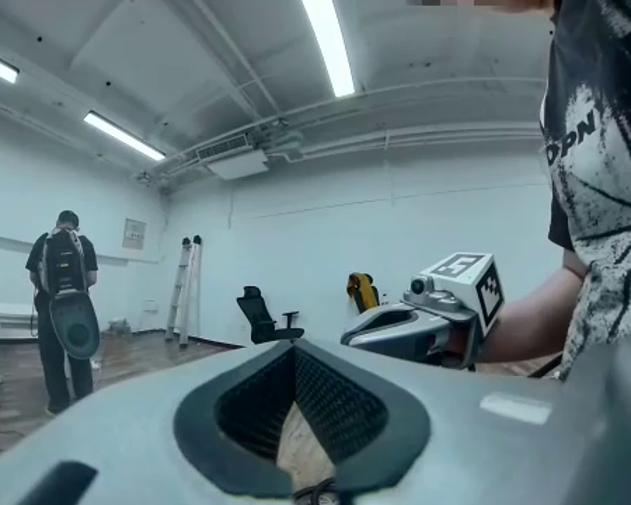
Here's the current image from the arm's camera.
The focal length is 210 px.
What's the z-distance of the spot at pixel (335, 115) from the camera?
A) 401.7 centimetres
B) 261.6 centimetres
B
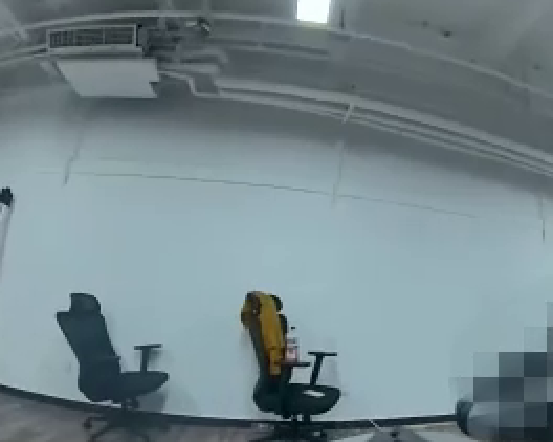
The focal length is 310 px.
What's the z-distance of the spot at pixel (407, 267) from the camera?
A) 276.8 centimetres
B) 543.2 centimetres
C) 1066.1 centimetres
A
